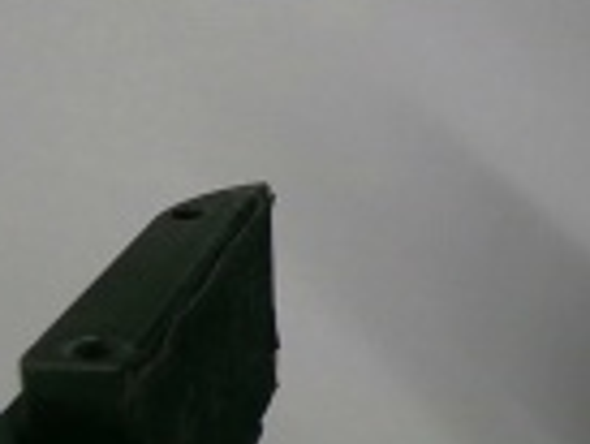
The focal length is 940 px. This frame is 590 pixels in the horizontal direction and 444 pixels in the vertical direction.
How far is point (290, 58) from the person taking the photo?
0.17 metres

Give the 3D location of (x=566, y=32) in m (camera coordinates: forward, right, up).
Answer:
(0.154, 0.046, 0.033)

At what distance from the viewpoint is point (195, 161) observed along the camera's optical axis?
175 millimetres

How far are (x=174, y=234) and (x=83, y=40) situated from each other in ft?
0.37

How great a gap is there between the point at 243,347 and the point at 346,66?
0.09 meters

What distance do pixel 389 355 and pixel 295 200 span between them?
3.2 cm

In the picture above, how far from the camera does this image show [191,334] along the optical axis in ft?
0.26

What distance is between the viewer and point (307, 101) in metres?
0.17

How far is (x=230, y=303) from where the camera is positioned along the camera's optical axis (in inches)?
3.36

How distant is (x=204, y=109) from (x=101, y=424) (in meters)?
0.11

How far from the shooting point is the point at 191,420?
0.255ft

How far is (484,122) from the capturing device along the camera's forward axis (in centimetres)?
15.6

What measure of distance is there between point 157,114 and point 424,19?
53 mm

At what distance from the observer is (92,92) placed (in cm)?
18.7

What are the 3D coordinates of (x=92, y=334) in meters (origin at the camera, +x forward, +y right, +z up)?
(0.074, -0.014, -0.008)

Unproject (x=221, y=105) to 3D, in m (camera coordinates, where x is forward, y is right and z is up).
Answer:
(0.176, -0.013, 0.021)

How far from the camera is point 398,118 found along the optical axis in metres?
0.16
